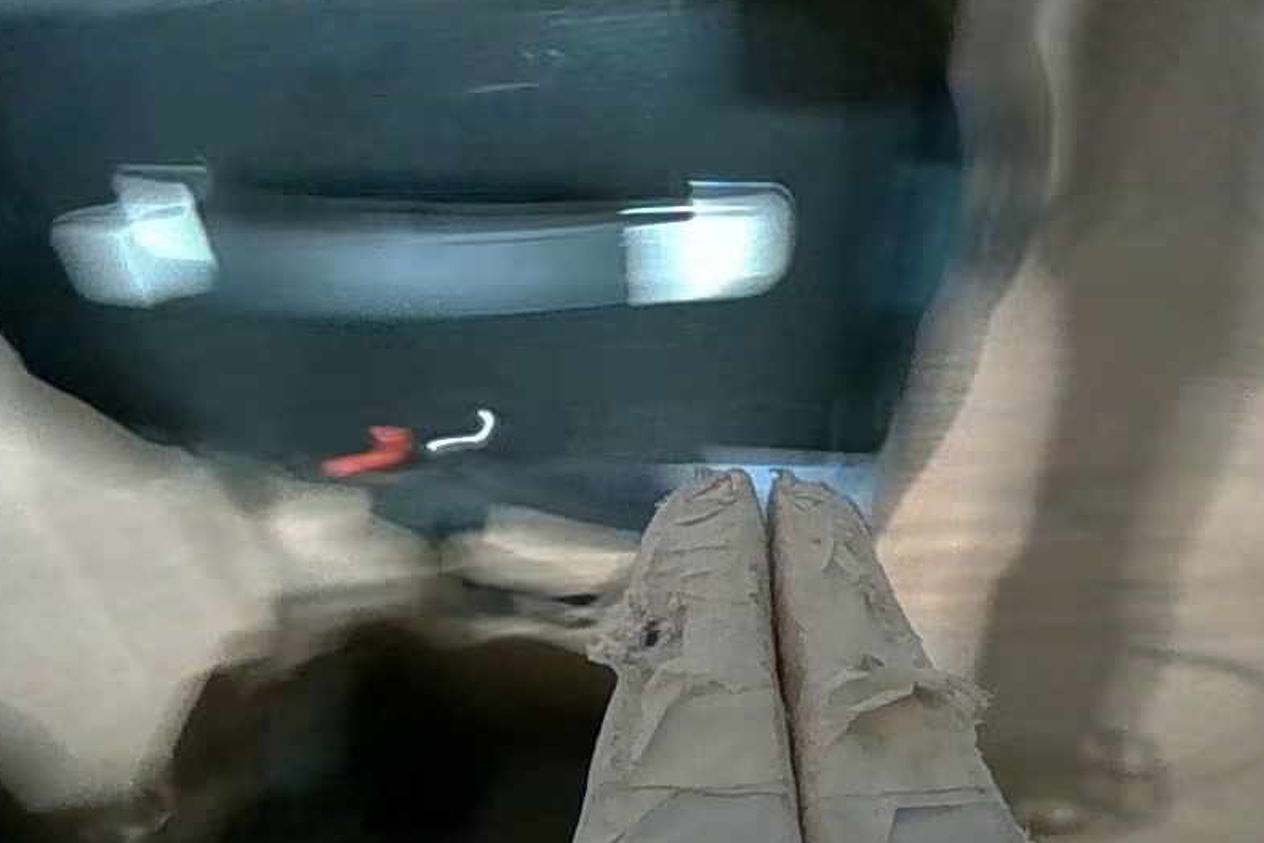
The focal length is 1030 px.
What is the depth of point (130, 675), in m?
0.728
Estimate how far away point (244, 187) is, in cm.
29.1
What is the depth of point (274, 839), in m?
0.561
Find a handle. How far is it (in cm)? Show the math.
Location: (272, 256)
Edge pixels: (51, 239), (790, 257)
Span in pixels = √((790 − 51)² + (257 − 239)²) = 739 px
Physical span ≈ 22.2 cm
Depth = focal length × physical span / span in pixels = 1030 × 22.2 / 739 = 30.9 cm
